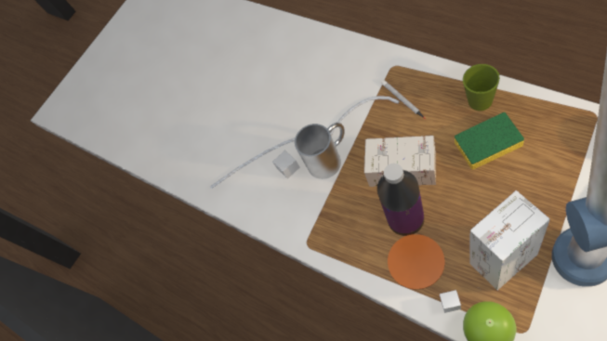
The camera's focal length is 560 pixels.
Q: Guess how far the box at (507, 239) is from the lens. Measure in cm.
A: 81.8 cm
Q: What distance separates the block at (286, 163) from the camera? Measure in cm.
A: 113.3 cm
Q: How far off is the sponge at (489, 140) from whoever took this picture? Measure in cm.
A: 104.9 cm
